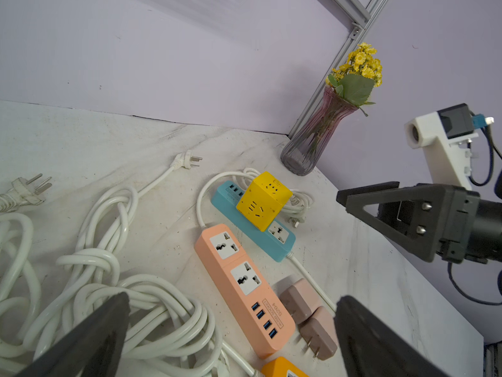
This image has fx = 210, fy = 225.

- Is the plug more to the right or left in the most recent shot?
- Left.
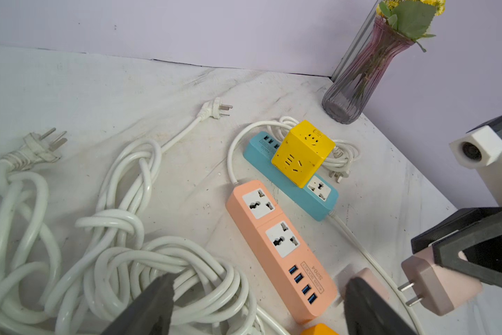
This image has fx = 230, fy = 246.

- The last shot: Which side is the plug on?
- Left.
